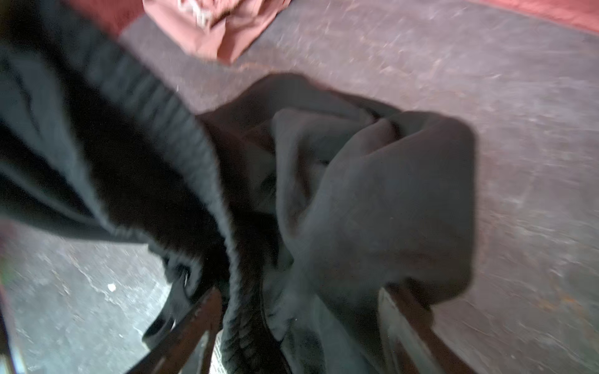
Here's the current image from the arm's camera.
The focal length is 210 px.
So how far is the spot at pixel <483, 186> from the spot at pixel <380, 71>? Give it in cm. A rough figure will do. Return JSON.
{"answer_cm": 18}
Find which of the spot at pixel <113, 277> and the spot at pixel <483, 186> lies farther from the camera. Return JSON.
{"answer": "spot at pixel <113, 277>"}
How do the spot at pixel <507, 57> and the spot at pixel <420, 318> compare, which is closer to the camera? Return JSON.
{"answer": "spot at pixel <420, 318>"}
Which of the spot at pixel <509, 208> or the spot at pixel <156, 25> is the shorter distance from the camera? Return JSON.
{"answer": "spot at pixel <509, 208>"}
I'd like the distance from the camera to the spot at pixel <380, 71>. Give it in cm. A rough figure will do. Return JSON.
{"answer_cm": 29}
